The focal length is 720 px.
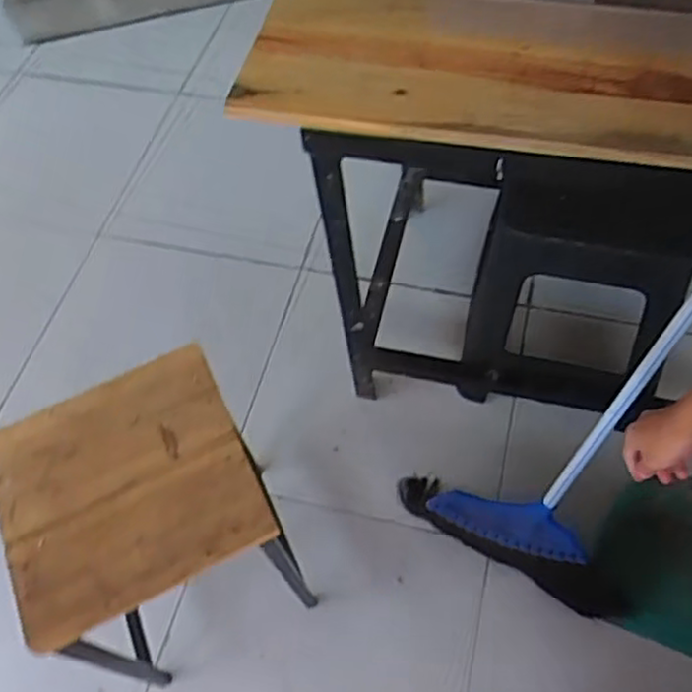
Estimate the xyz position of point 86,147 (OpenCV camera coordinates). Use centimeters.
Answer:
(-65.7, -50.6, 182.4)

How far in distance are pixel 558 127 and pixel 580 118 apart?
0.095 feet

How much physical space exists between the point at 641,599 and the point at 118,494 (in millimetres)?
850

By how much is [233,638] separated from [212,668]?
54 millimetres

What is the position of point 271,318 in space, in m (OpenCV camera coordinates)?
(-0.168, -0.064, 1.634)

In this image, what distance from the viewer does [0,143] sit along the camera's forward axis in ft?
5.848

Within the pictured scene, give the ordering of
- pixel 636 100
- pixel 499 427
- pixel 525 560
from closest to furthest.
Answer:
pixel 636 100
pixel 525 560
pixel 499 427

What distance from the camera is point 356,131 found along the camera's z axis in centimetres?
80.0

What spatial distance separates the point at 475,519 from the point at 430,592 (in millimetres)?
184

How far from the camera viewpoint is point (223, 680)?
1184mm

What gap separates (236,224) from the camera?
1697 millimetres

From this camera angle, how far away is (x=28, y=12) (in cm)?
196.6

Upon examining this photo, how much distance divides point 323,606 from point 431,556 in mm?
203

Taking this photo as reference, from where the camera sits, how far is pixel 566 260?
1.018 meters

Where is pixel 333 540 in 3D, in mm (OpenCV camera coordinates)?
(-21, 336, 1271)

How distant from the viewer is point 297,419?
1391mm

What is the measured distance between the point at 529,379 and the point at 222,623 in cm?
65.0

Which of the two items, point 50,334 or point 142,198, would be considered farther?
point 142,198

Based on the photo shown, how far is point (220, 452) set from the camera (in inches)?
36.01

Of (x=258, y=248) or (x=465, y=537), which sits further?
(x=258, y=248)

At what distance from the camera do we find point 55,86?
6.180 feet

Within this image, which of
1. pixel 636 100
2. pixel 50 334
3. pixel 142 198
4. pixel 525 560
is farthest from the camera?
pixel 142 198

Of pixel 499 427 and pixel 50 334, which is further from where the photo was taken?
pixel 50 334
